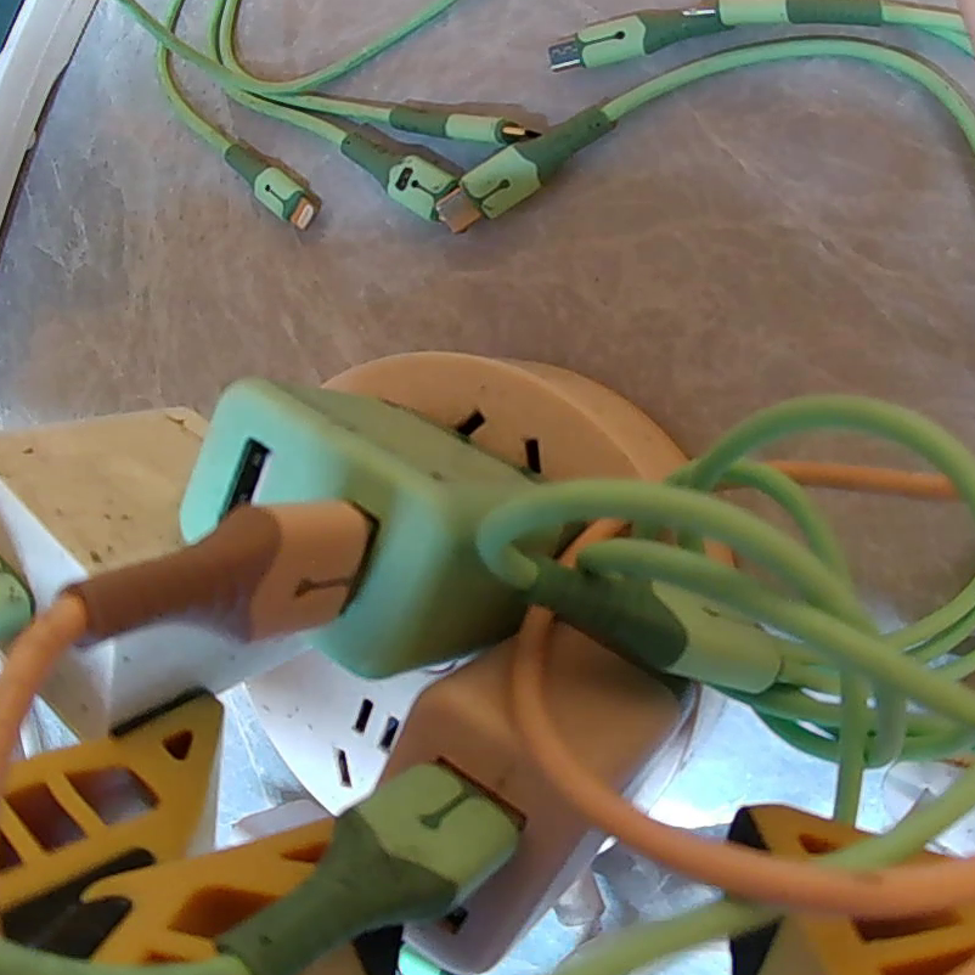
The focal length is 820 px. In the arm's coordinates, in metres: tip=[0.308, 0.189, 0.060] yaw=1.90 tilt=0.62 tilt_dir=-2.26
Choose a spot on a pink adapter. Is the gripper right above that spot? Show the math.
Pink adapter: at (512, 755)
Where the gripper would land: (557, 815)
Gap right in the image ≈ -0.001 m
Gap up in the image ≈ 0.011 m
Image right, in the arm's axes = (cos(yaw), sin(yaw)) = (cos(1.90), sin(1.90)) = (-0.323, 0.946)
Image up, in the arm's axes = (-sin(yaw), cos(yaw)) = (-0.946, -0.323)
Move = gap right × image right + gap up × image up = -0.001 × (-0.323, 0.946) + 0.011 × (-0.946, -0.323) = (-0.010, -0.004) m
New position = tip + move = (0.308, 0.189) + (-0.010, -0.004) = (0.298, 0.185) m
Length of the move = √((-0.010)² + (-0.004)²) = 0.011 m
Lined up (within 0.02 m)? 0.011 < 0.02, so yes
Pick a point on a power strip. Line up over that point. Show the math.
Power strip: at (1, 146)
Where the gripper would land: (557, 815)
Gap right in the image ≈ -0.236 m
Gap up in the image ≈ 0.154 m
Image right, in the arm's axes = (cos(yaw), sin(yaw)) = (cos(1.90), sin(1.90)) = (-0.323, 0.946)
Image up, in the arm's axes = (-sin(yaw), cos(yaw)) = (-0.946, -0.323)
Move = gap right × image right + gap up × image up = -0.236 × (-0.323, 0.946) + 0.154 × (-0.946, -0.323) = (-0.069, -0.273) m
New position = tip + move = (0.308, 0.189) + (-0.069, -0.273) = (0.239, -0.084) m
Length of the move = √((-0.069)² + (-0.273)²) = 0.282 m
Lined up before moving (within 0.02 m)? 0.282 ≥ 0.02, so no
